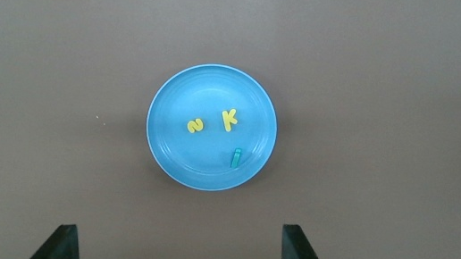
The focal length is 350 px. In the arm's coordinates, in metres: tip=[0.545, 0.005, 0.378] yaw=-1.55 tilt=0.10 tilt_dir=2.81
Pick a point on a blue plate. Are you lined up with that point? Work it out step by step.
Blue plate: at (206, 157)
Where the gripper would land: (204, 96)
Gap right in the image ≈ 0.002 m
Gap up in the image ≈ -0.099 m
Image right, in the arm's axes = (cos(yaw), sin(yaw)) = (cos(-1.55), sin(-1.55)) = (0.021, -1.000)
Image up, in the arm's axes = (-sin(yaw), cos(yaw)) = (1.000, 0.021)
Move = gap right * image right + gap up * image up = 0.002 * (0.021, -1.000) + (-0.099) * (1.000, 0.021) = (-0.099, -0.004) m
Target = tip + move = (0.545, 0.005) + (-0.099, -0.004) = (0.446, 0.001) m
Length of the move = sqrt((-0.099)^2 + (-0.004)^2) = 0.099 m
Lined up (within 0.02 m)? 0.099 >= 0.02, so no
